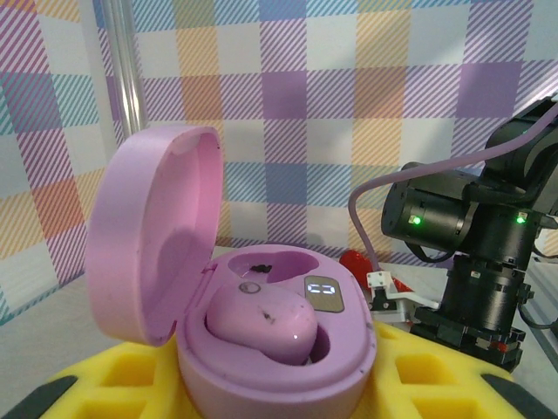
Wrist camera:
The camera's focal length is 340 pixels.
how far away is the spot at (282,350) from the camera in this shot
6.2 centimeters
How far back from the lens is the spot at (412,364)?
6.8 centimeters
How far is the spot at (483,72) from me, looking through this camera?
56.4 centimeters
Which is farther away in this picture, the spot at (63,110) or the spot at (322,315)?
the spot at (63,110)
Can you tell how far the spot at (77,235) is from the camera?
64.0 centimeters
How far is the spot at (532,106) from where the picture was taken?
28.9 centimeters
